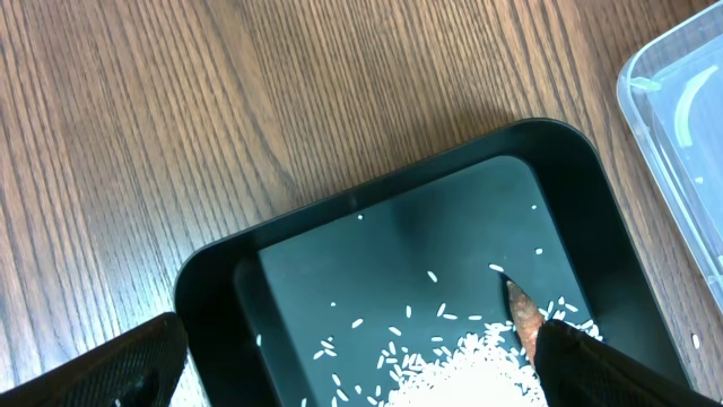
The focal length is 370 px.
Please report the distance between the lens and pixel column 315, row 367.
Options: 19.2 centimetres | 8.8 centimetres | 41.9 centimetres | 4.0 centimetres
19.2 centimetres

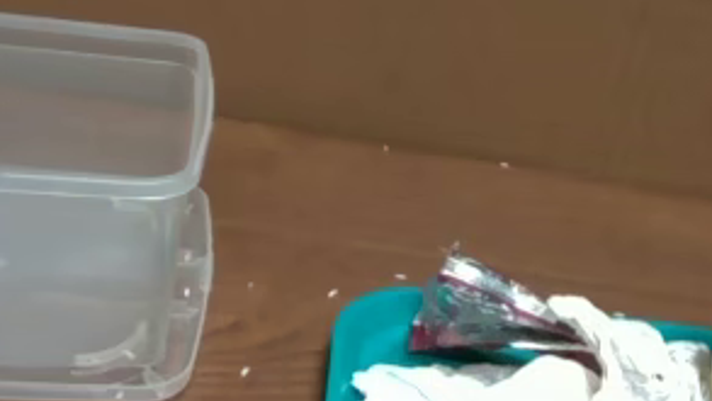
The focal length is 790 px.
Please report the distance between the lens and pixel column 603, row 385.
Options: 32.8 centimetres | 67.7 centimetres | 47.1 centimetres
32.8 centimetres

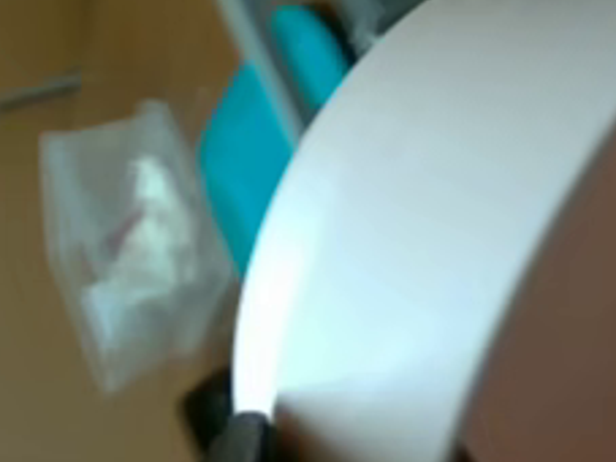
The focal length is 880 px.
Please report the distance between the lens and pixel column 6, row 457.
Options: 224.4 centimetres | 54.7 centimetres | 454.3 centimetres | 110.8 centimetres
110.8 centimetres

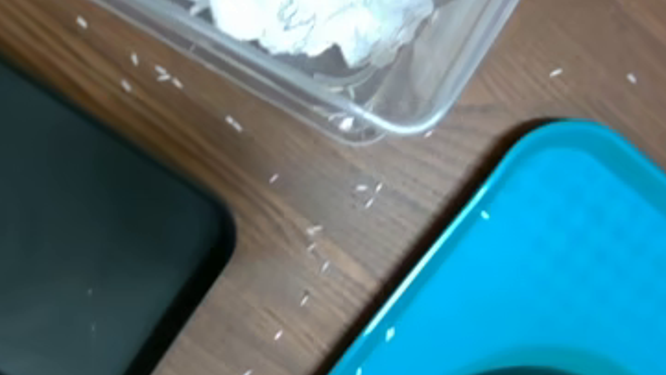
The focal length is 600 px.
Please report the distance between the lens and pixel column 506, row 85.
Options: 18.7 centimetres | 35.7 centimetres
35.7 centimetres

